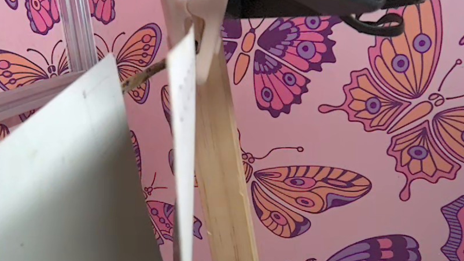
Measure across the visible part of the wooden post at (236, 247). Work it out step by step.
Actual span ≈ 2.7 cm
Edge pixels: (210, 252), (255, 245)
Span in pixels = √((255 − 210)² + (252 − 245)²) = 46 px
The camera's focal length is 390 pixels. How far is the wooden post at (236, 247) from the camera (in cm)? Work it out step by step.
Depth = focal length × actual span / span in pixels = 390 × 2.7 / 46 = 22.9 cm
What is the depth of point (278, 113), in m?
0.560
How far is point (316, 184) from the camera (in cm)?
56.1
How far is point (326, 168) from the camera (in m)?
0.550
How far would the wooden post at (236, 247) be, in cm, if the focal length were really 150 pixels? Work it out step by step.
Depth = focal length × actual span / span in pixels = 150 × 2.7 / 46 = 8.8 cm
